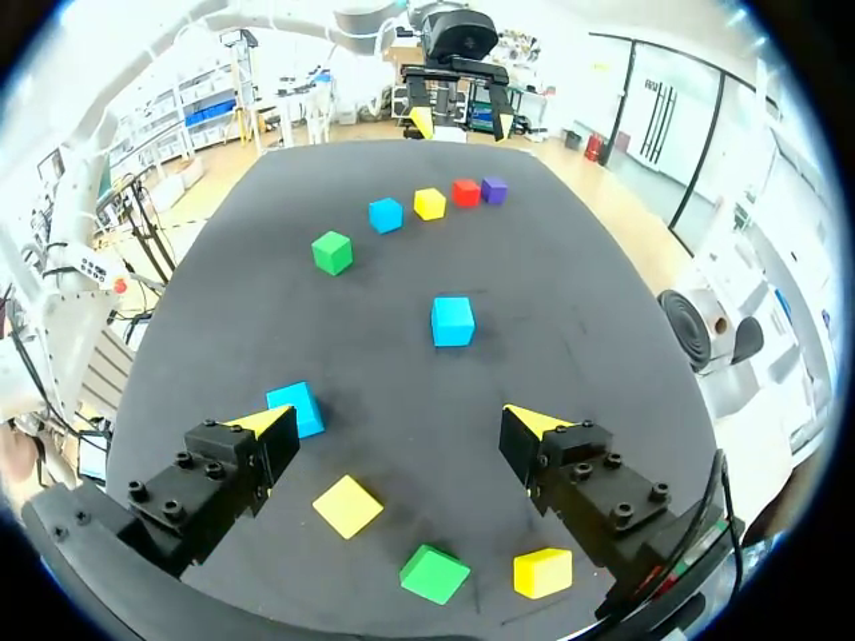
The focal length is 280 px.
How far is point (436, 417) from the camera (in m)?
0.20
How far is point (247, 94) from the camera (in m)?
2.69
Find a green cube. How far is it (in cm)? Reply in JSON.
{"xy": [334, 253], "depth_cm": 26.9}
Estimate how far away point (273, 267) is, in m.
0.29
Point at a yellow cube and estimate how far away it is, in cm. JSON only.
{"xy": [349, 508], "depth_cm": 13.0}
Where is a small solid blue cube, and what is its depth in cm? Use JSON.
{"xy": [452, 319], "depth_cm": 22.2}
